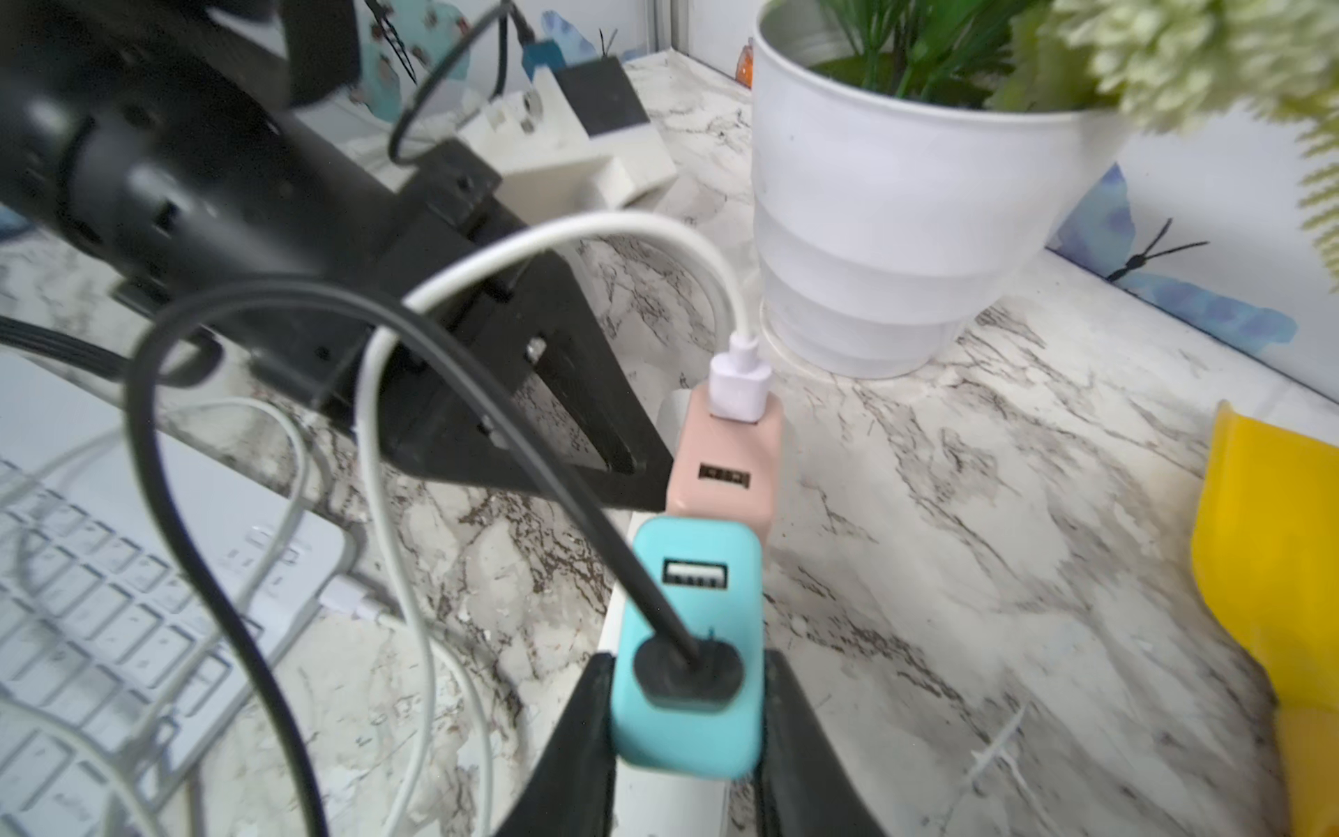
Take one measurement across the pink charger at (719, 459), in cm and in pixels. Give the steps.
Physical span ≈ 2.6 cm
Edge pixels: (677, 450), (779, 472)
Span in pixels = sqrt((779 - 677)^2 + (472 - 450)^2) = 104 px
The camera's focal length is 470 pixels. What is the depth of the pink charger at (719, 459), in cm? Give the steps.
Distance = focal length * physical span / span in pixels = 470 * 2.6 / 104 = 11.8 cm
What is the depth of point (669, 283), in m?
0.27
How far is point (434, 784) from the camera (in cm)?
13.8
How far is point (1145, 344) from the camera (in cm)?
23.3
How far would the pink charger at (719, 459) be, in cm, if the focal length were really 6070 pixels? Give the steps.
Distance = focal length * physical span / span in pixels = 6070 * 2.6 / 104 = 151.8 cm
